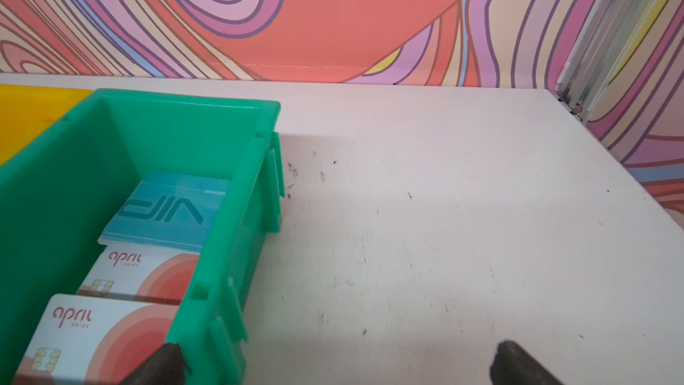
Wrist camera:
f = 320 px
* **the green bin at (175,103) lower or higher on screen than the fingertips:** higher
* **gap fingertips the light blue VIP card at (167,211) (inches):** 6.2
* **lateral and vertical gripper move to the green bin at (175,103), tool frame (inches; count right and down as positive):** -3.7, -1.5
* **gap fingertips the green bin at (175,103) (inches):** 6.4
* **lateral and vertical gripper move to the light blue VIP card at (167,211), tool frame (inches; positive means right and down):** -4.2, 0.9
